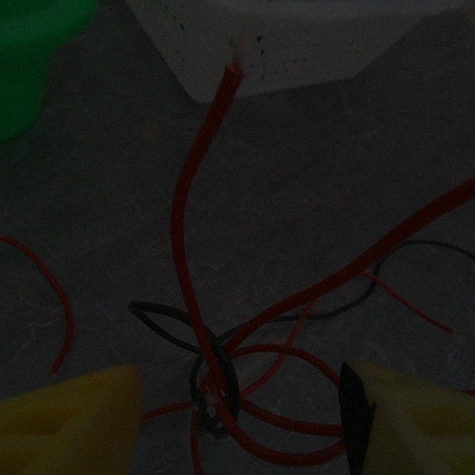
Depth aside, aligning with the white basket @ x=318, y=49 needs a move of 5.8cm right and 7.3cm up.
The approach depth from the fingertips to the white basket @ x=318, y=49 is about 25.2cm.
